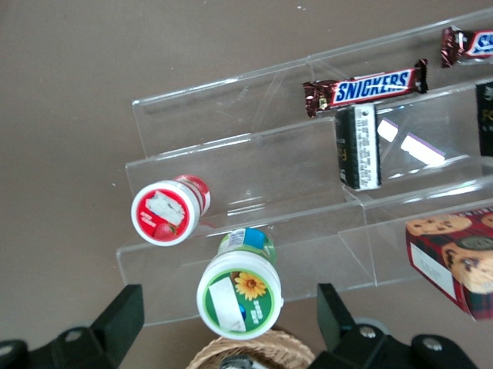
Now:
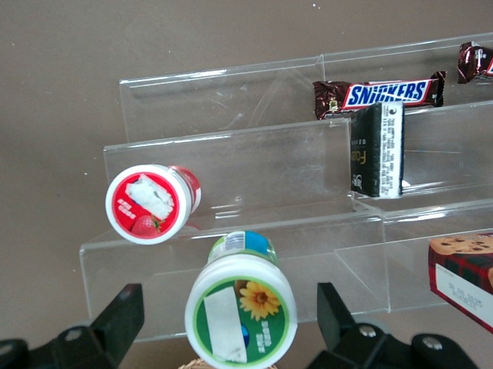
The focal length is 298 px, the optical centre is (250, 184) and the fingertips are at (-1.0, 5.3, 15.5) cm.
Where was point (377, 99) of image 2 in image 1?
[362, 93]
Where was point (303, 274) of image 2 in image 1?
[298, 259]
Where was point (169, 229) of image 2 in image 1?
[183, 232]
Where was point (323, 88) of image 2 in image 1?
[313, 88]
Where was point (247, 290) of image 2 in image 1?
[240, 279]
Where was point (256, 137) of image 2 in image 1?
[252, 142]
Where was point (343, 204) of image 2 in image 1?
[336, 194]
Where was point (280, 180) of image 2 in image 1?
[278, 178]
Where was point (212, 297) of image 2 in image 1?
[214, 285]
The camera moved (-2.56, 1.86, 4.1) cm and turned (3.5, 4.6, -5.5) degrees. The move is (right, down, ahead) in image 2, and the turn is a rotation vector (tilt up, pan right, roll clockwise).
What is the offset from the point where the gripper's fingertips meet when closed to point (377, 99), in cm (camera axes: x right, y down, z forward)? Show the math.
In image 1: (362, 93)
Lens distortion: small
With the camera's turn undone = (362, 93) rotated by (-3.5, -4.6, 5.5) degrees = (341, 124)
Shift in x = 341 - 377 = -36 px
Pixels from centre = 341 - 250 = 91 px
Depth = (focal length * move right - pixels from centre * move ahead) / shift = (298 * (-2.56) - 91 * 4.1) / (-36) = (-762.88 - 373.1) / (-36) = -1135.98 / (-36) = 31.6 cm
Right of the camera ≈ 13.6 cm
Down from the camera ≈ -9.2 cm
Offset = (right, down, depth) - fingertips = (13.6, -9.2, 31.6) - (-1.0, 5.3, 15.5) = (14.6, -14.5, 16.1) cm
Between the fingers? no
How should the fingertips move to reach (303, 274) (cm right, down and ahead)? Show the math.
In image 1: (298, 259)
Lens distortion: small
With the camera's turn undone = (298, 259) rotated by (-3.5, -4.6, 5.5) degrees = (266, 281)
Shift in x = 266 - 303 = -37 px
Pixels from centre = 266 - 250 = 16 px
Depth = (focal length * move right - pixels from centre * move ahead) / shift = (298 * (-2.56) - 16 * 4.1) / (-37) = (-762.88 - 65.6) / (-37) = -828.48 / (-37) = 22.4 cm
Right of the camera = (x - centre x) * depth / focal length = (303 - 250) * 22.4 / 298 = 4.0 cm
Down from the camera = (y - centre y) * depth / focal length = (274 - 184) * 22.4 / 298 = 6.8 cm
Offset = (right, down, depth) - fingertips = (4.0, 6.8, 22.4) - (-1.0, 5.3, 15.5) = (5.0, 1.5, 6.9) cm
Between the fingers? no
